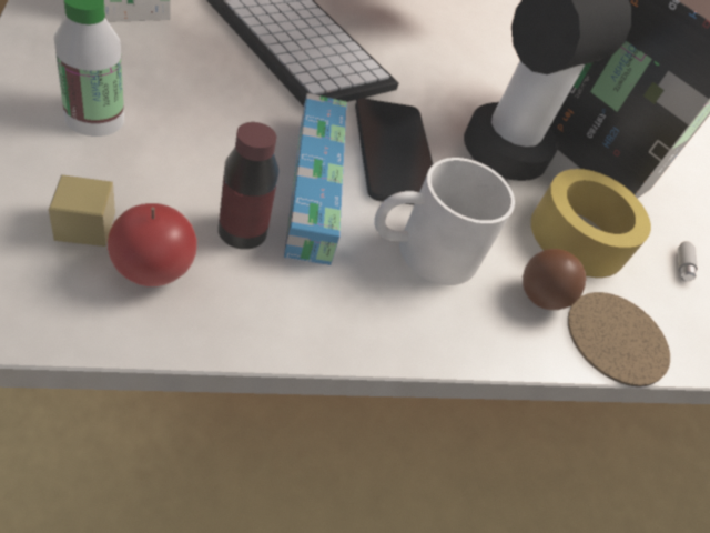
From the camera's point of view, which is nearer: the plug seen at column 687, row 261 or point column 114, row 46?
point column 114, row 46
Tell me the distance from the viewpoint to the ball seen at column 554, row 279. (in cm)
54.7
How far into the scene is the bottle seen at column 90, row 69, counting from the camera in cm?
54.1
Guess how far the phone seen at column 392, row 148 is from the lens. (in cm)
67.4
